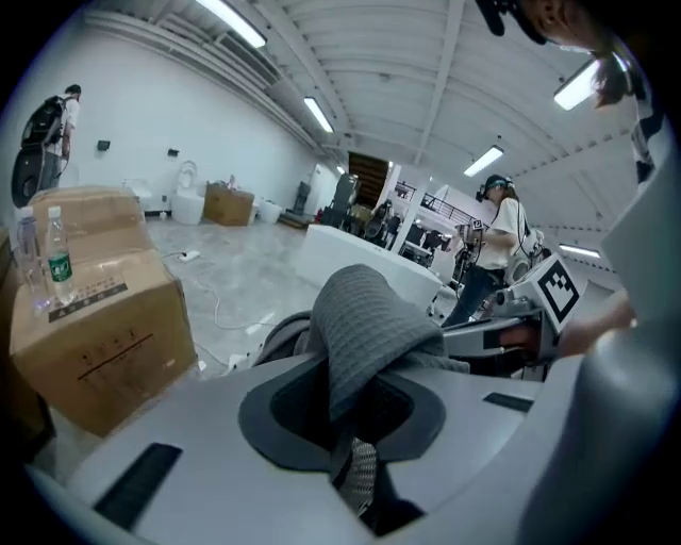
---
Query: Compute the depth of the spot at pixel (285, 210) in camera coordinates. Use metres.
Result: 4.66 meters
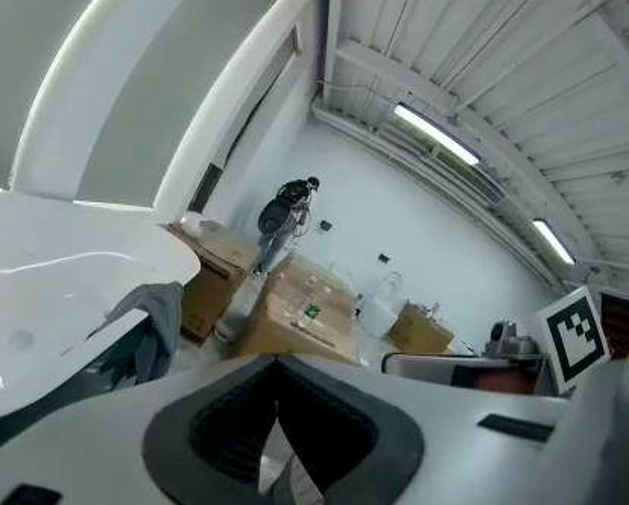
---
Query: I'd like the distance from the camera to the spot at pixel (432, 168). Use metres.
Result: 3.27 meters
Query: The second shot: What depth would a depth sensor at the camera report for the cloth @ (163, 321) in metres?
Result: 0.44 meters
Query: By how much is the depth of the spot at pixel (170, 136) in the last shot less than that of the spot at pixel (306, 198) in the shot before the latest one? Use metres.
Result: 3.88 meters
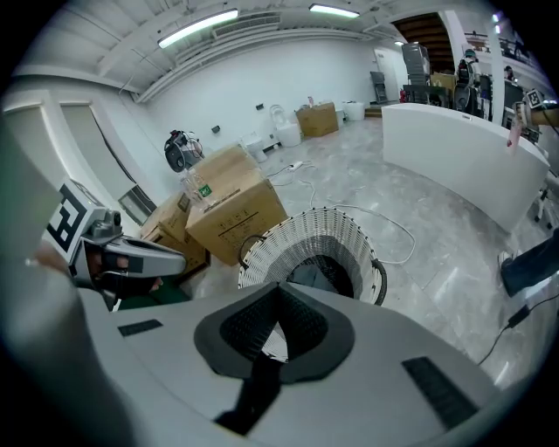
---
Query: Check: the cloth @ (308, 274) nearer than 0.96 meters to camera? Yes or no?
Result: Yes
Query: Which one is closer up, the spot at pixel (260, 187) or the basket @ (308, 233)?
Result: The basket @ (308, 233)
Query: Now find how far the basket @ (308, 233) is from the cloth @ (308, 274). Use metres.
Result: 0.17 meters
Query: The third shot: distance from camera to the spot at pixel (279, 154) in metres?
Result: 2.46 meters
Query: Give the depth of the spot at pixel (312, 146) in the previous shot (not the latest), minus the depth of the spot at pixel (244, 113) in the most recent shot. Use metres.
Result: 1.17 meters
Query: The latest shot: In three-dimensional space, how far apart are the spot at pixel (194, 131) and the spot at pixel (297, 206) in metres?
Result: 2.97 meters
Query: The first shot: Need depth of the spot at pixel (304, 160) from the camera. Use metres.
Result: 4.31 meters
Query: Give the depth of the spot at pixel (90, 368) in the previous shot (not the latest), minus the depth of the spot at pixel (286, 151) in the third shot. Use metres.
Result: -2.26 meters
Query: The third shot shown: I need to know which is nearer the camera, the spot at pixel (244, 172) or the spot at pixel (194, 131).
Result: The spot at pixel (244, 172)
